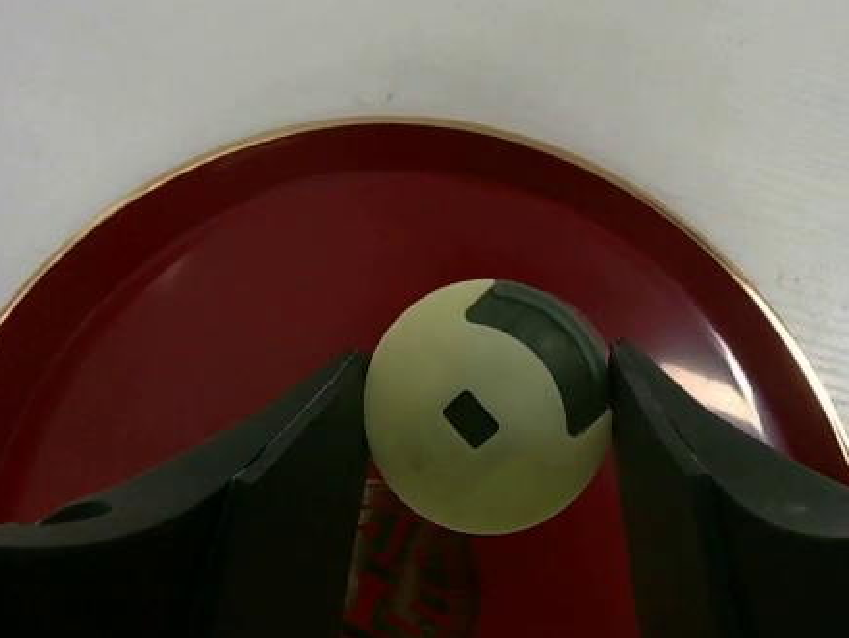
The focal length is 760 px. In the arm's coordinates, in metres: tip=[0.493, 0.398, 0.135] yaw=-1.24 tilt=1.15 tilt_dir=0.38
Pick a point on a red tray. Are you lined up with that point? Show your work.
Red tray: at (274, 255)
Spot straight below the gripper: (490, 365)
Offset right in the image ≈ -0.092 m
Offset up in the image ≈ 0.055 m
Image right, in the arm's axes = (cos(yaw), sin(yaw)) = (cos(-1.24), sin(-1.24)) = (0.325, -0.946)
Image up, in the arm's axes = (-sin(yaw), cos(yaw)) = (0.946, 0.325)
Move = offset right × image right + offset up × image up = -0.092 × (0.325, -0.946) + 0.055 × (0.946, 0.325) = (0.022, 0.105) m
Target = tip + move = (0.493, 0.398) + (0.022, 0.105) = (0.515, 0.503) m
Length of the move = √(0.022² + 0.105²) = 0.107 m
Lined up (within 0.02 m)? 0.107 ≥ 0.02, so no
